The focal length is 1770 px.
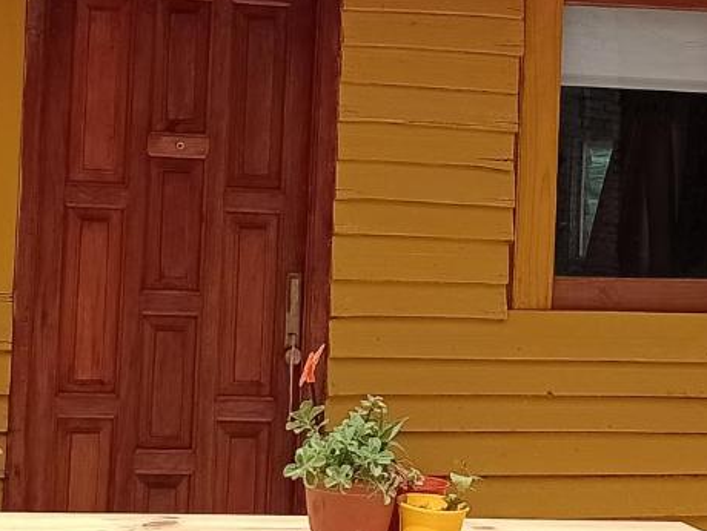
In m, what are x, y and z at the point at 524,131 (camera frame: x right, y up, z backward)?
(0.57, 0.45, -5.85)

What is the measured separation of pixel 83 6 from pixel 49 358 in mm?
1120

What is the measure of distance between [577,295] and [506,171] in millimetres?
493

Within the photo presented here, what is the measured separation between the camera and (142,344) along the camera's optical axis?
18.6 ft

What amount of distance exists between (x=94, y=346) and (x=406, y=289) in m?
1.02

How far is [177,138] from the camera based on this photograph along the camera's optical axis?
566 cm

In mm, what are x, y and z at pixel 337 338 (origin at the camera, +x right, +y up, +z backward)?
(-52, -234, -5704)

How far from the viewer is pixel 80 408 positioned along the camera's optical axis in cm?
562

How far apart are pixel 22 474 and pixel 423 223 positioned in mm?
1507

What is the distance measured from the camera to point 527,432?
5.91 metres

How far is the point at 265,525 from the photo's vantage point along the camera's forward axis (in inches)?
151

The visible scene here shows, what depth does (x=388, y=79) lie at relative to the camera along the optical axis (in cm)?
570

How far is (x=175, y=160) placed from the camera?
18.6 feet

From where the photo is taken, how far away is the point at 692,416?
606 centimetres

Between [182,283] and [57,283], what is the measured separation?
0.40 m

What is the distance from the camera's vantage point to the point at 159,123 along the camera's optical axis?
223 inches

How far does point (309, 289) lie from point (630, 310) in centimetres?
112

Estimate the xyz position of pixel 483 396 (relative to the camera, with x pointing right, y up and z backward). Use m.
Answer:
(0.43, -0.43, -5.86)
